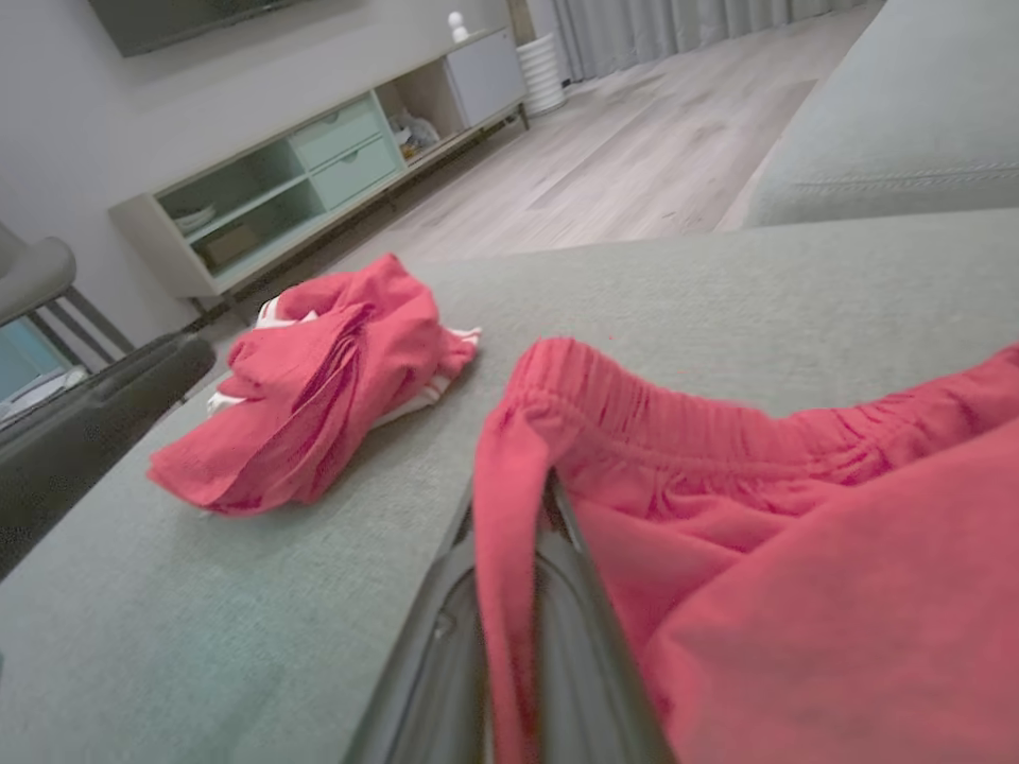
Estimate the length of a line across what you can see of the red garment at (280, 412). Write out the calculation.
Real size ≈ 16.7 cm
Edge pixels: (183, 498), (425, 286)
Apparent size = √((425 − 183)² + (498 − 286)²) = 322 px
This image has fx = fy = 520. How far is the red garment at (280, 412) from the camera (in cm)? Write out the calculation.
Depth = focal length × real size / apparent size = 520 × 16.7 / 322 = 27.0 cm
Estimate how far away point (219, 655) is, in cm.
20.6
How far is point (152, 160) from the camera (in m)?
1.81
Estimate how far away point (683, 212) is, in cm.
129.3
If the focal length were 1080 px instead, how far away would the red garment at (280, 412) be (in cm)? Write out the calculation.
Depth = focal length × real size / apparent size = 1080 × 16.7 / 322 = 56.0 cm
